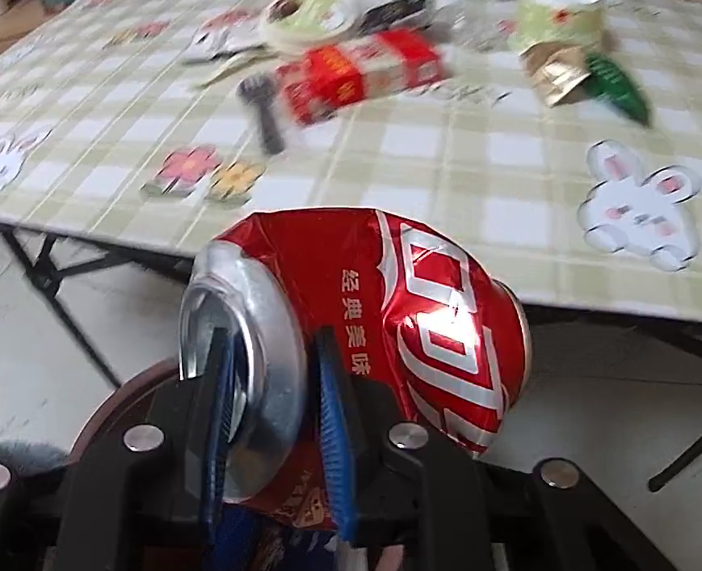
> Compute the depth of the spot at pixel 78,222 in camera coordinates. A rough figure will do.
About 28 cm.
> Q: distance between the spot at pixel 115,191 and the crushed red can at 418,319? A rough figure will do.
About 24 cm.
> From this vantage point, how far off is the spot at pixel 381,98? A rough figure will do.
About 33 cm.
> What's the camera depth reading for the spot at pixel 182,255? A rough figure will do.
About 25 cm.
